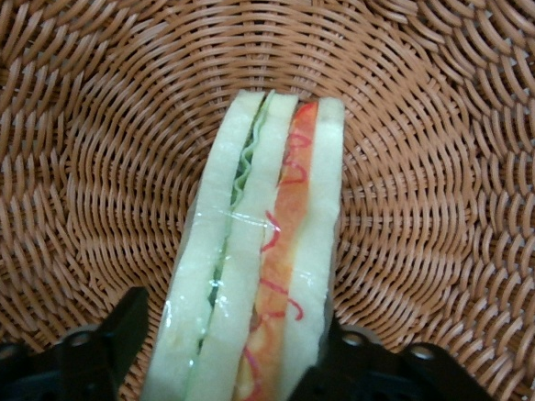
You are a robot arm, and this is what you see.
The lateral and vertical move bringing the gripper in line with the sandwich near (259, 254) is 0.013m right and 0.037m up.
